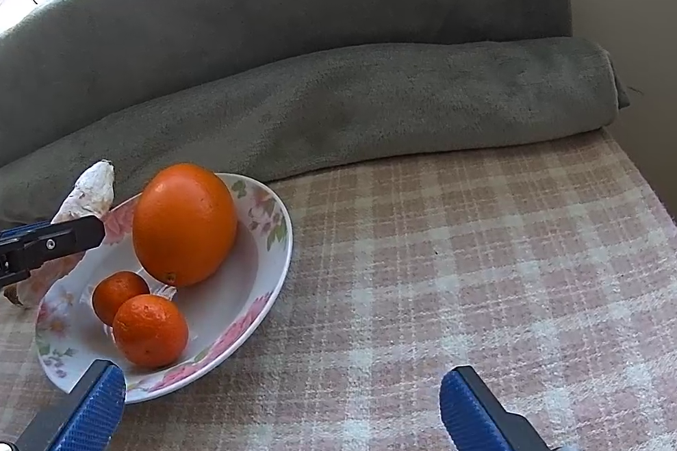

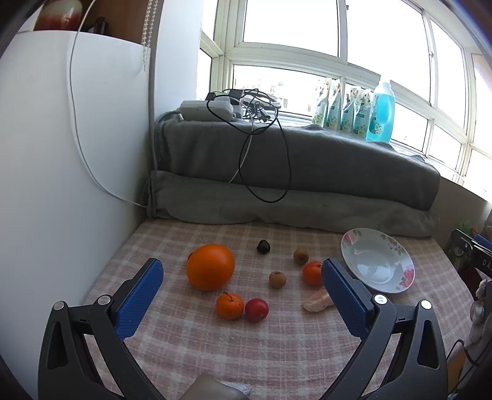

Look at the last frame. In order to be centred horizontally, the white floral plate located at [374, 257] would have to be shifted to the left.
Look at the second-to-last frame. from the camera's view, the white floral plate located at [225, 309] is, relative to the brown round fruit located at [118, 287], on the right.
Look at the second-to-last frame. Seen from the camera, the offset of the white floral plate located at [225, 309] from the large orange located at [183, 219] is 22 mm to the right, 50 mm down and 9 mm forward.
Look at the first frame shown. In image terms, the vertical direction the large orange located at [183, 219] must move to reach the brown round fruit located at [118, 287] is down.
